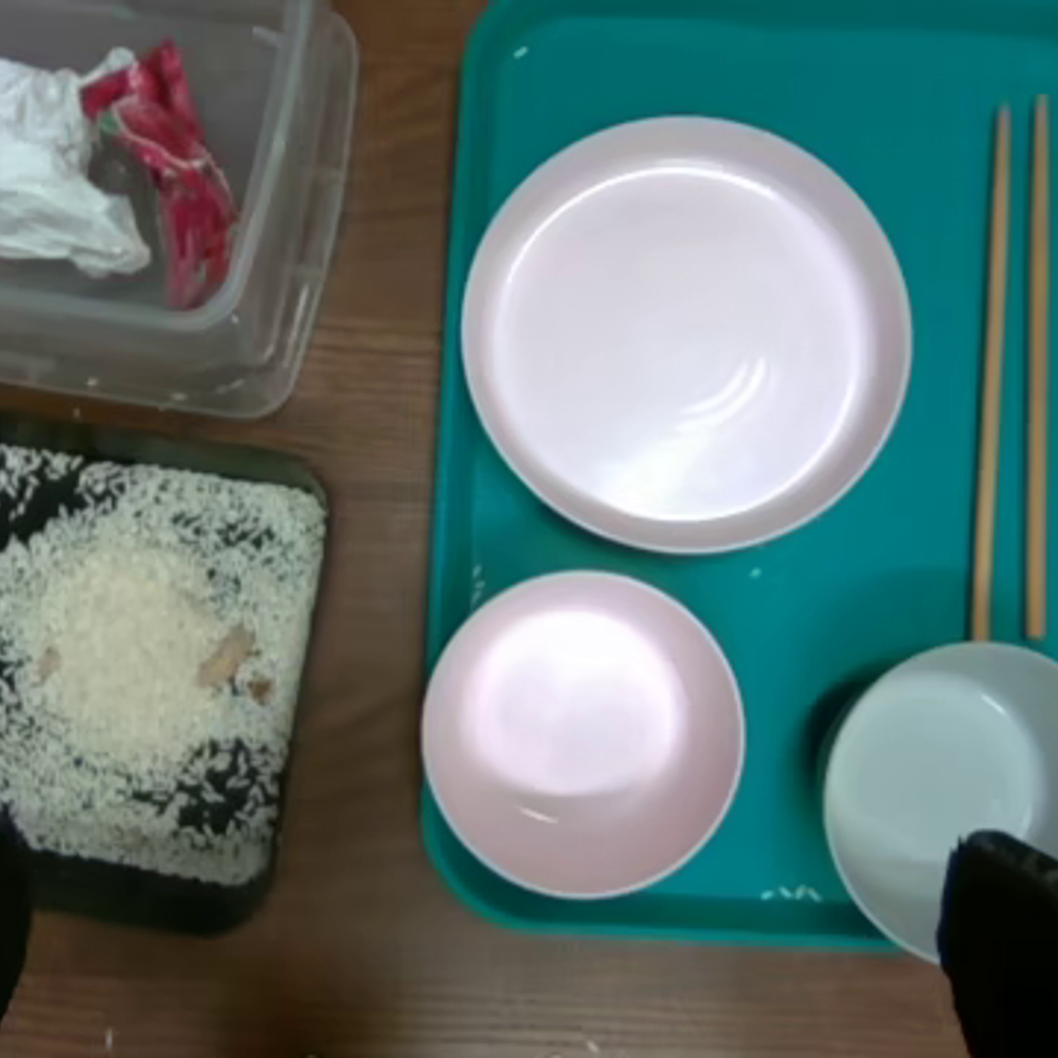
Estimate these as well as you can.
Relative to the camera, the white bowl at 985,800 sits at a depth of 39.1 cm.
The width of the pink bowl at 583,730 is 12.0 cm.
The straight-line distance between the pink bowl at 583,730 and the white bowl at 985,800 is 16.9 cm.
